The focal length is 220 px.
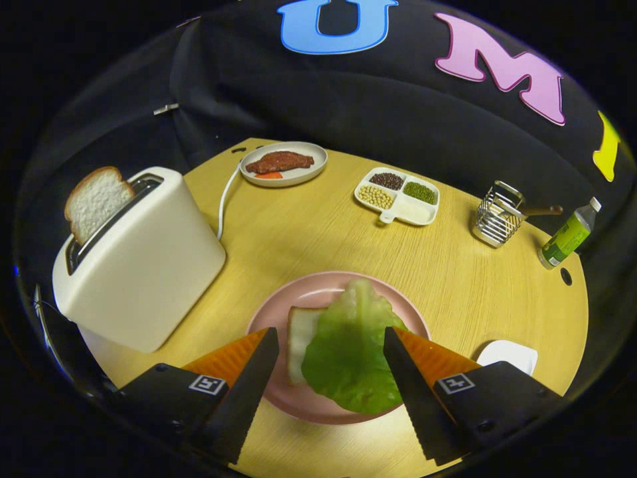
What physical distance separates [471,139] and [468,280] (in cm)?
41.0

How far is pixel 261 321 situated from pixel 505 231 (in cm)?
43.5

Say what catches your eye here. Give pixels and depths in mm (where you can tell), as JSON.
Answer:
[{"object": "toaster", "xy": [137, 263]}, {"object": "lettuce", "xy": [349, 348]}, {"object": "bread", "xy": [300, 339], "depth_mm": 204}]

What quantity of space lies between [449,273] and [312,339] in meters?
0.238

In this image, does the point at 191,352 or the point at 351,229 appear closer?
the point at 191,352

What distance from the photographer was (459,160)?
0.454m

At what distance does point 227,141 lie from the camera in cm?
78.2

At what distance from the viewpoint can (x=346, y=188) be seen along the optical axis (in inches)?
17.87

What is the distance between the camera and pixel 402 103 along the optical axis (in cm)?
41.4

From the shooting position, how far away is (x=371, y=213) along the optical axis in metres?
0.394

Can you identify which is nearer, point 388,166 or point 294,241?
point 294,241

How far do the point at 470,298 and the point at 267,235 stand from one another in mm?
342

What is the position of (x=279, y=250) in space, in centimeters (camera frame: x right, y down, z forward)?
(-5.9, 2.0, 32.6)

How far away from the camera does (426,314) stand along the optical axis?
246mm

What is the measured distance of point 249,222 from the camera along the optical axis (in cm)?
37.3

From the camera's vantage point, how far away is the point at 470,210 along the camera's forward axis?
414 mm

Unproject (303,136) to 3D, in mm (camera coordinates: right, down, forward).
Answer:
(-54, -381, 634)

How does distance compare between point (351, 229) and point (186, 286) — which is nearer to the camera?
point (186, 286)
